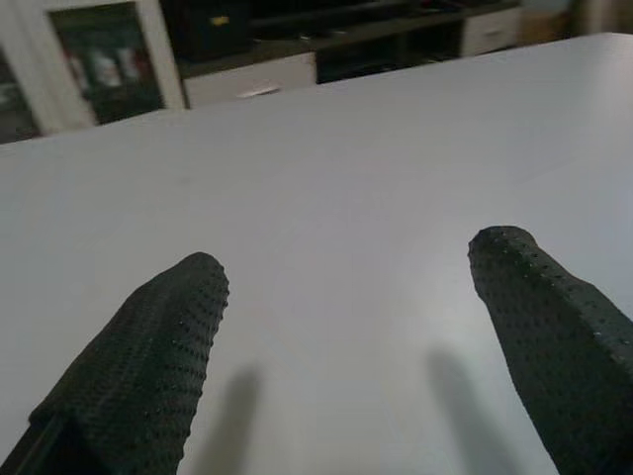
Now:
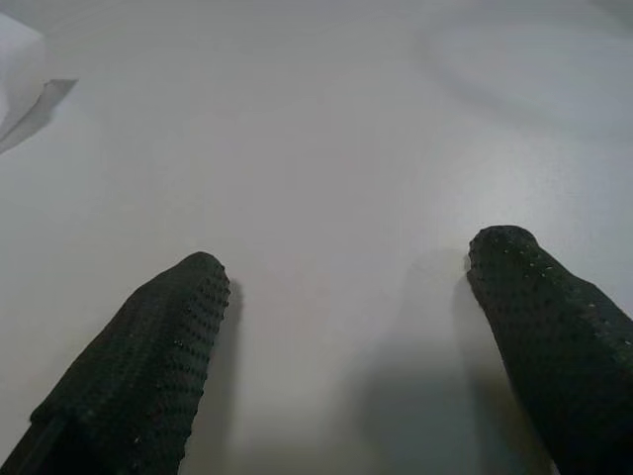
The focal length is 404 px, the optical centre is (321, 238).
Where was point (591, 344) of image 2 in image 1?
on the gripper
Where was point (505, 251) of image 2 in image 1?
on the gripper
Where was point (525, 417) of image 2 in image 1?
on the gripper
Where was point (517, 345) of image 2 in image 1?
on the gripper
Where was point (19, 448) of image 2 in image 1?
on the gripper
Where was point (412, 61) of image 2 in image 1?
hidden
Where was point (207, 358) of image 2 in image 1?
on the gripper
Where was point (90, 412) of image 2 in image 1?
on the gripper
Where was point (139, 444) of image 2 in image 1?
on the gripper
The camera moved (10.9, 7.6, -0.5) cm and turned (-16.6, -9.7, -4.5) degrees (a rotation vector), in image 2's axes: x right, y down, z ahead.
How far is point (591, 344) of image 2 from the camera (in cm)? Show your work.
In image 1: it moves with the camera, so can't triangulate
Estimated depth ≈ 6.2 cm
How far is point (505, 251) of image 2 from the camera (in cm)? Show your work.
In image 1: it moves with the camera, so can't triangulate
Estimated depth ≈ 8.3 cm
